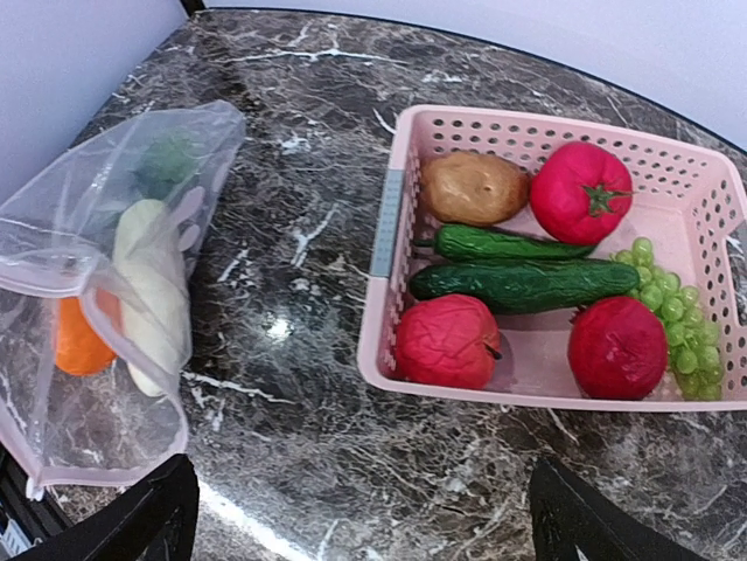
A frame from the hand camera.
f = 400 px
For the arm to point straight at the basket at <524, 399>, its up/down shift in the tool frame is 5.5 cm down.
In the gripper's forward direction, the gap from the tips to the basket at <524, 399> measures 8.8 cm.
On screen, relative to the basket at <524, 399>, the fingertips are lower.
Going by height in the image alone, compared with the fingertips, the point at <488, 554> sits lower.
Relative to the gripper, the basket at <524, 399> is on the right.
